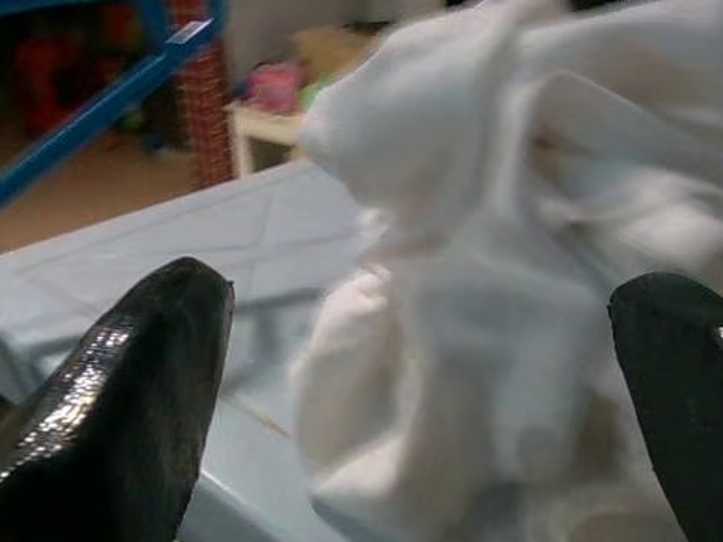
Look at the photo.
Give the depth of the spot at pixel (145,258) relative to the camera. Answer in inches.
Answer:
about 13 inches
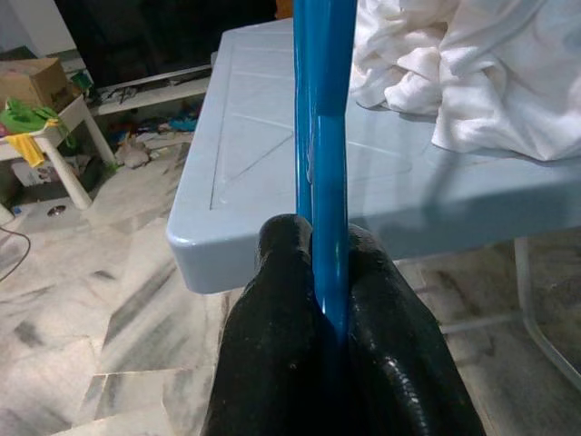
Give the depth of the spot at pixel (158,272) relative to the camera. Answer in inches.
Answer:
about 52 inches
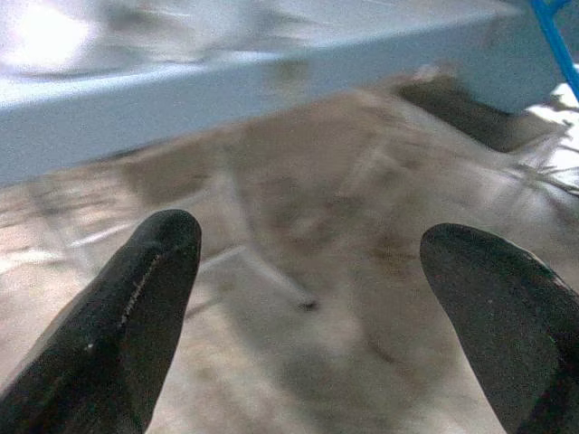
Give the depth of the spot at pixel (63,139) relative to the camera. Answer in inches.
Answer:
about 8 inches
